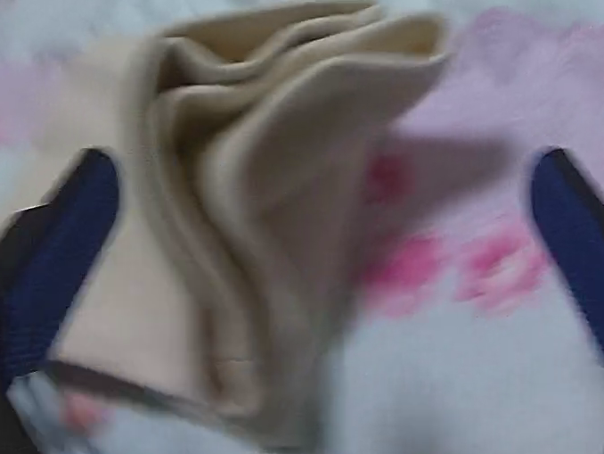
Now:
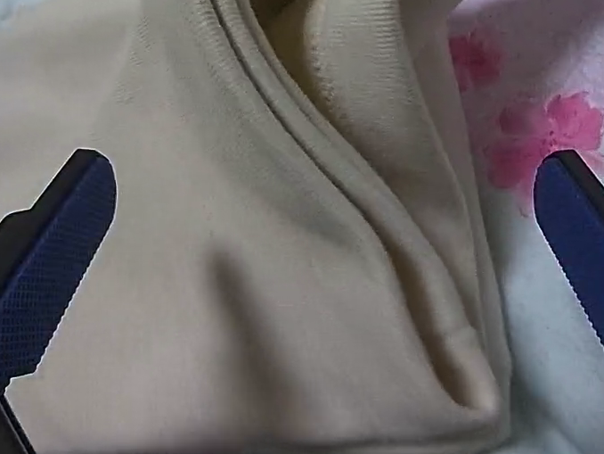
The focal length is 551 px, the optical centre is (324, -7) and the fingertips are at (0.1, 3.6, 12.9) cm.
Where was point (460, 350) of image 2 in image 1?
[239, 370]
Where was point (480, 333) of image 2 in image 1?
[267, 367]
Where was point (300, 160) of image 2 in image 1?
[173, 241]
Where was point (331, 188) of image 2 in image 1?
[188, 261]
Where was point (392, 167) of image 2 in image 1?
[241, 256]
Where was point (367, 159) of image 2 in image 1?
[225, 248]
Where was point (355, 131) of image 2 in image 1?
[221, 231]
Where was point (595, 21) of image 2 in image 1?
[478, 185]
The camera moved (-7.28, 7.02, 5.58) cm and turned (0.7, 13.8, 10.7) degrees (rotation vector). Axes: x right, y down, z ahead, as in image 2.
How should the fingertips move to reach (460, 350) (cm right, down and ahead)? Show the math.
Match in image 1: (239, 370)
Lens distortion: too large to triangulate
Depth ≈ 12.2 cm
Right of the camera ≈ 3.7 cm
Down from the camera ≈ 9.6 cm
Offset = (right, down, depth) - fingertips = (3.7, 9.6, 12.2) - (0.1, 3.6, 12.9) = (3.6, 6.0, -0.7) cm
Between the fingers? no
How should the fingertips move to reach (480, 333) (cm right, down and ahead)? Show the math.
Match in image 1: (267, 367)
Lens distortion: noticeable, but triangulation still works here
Corrected for the turn = (267, 367) rotated by (-0.7, -13.8, -10.7) degrees = (203, 409)
Disparity in x = 203 - 480 = -277 px
Pixels from centre = 203 - 324 = -121 px
Depth = (focal length · move right - pixels from centre · move ahead) / disparity = (551 · (-7.28) - (-121) · 5.58) / (-277) = (-4011.28 - (-675.18)) / (-277) = -3336.1 / (-277) = 12.0 cm
Right of the camera ≈ 4.1 cm
Down from the camera ≈ 8.9 cm
Offset = (right, down, depth) - fingertips = (4.1, 8.9, 12.0) - (0.1, 3.6, 12.9) = (4.0, 5.3, -0.9) cm
Between the fingers? no
